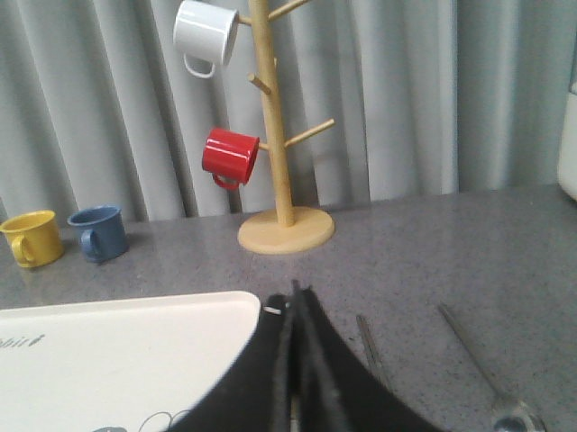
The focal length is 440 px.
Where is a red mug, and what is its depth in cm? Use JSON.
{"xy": [229, 155], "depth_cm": 60.8}
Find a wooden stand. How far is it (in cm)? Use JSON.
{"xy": [287, 229], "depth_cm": 67.0}
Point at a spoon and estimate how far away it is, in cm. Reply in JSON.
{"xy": [514, 416], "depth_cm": 33.3}
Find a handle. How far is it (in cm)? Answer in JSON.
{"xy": [22, 256], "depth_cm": 65.7}
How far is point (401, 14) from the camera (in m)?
0.665
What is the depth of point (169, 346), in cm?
45.8
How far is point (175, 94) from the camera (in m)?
0.720
